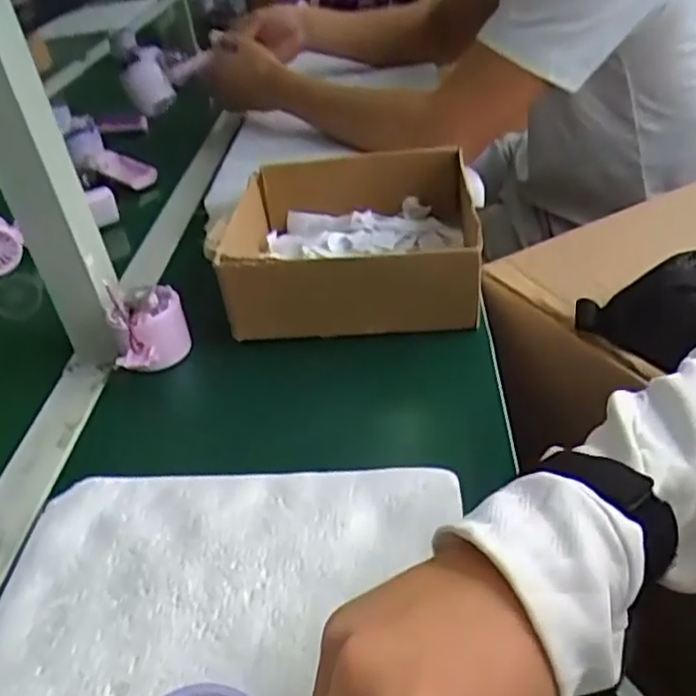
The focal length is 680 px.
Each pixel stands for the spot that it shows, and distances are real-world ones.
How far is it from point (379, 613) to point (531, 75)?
0.57m

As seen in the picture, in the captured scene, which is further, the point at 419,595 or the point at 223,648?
the point at 223,648

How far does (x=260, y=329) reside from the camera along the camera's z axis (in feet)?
1.85

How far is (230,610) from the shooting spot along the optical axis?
0.34 m

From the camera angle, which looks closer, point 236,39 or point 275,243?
point 275,243

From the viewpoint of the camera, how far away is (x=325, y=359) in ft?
1.75

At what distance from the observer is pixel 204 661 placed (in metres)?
0.32

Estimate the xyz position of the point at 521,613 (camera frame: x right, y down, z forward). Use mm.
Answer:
(60, 92, 236)

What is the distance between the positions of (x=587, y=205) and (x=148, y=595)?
0.80 m

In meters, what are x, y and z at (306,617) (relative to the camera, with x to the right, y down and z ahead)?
(-0.020, 0.133, 0.334)

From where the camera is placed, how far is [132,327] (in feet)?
1.64

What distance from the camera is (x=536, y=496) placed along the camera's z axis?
0.902 feet

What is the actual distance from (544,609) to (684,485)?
0.297 ft

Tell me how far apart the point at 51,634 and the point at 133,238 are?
1.791ft

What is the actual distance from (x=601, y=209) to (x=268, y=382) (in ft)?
2.05

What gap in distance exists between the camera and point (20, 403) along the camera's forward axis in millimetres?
1025

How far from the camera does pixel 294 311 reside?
543 millimetres

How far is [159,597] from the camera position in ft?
1.16

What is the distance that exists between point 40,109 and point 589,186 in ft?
2.25

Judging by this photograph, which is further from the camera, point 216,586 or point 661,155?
point 661,155

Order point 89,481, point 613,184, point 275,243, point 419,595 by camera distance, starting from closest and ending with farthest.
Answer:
point 419,595 → point 89,481 → point 275,243 → point 613,184

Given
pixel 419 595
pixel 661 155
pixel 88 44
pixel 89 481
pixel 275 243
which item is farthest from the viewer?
pixel 88 44

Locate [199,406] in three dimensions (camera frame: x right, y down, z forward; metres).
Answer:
(-0.121, 0.048, 0.550)
